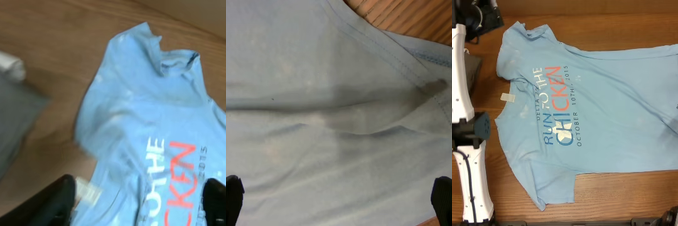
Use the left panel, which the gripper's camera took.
How much left-right adjustment before the fingers are lined up with the light blue cotton T-shirt at (146, 100)?
Answer: Right by 1.0 centimetres.
How far does the hand need to go straight ahead to be even with the light blue cotton T-shirt at (146, 100)?
Answer: 27.0 centimetres.
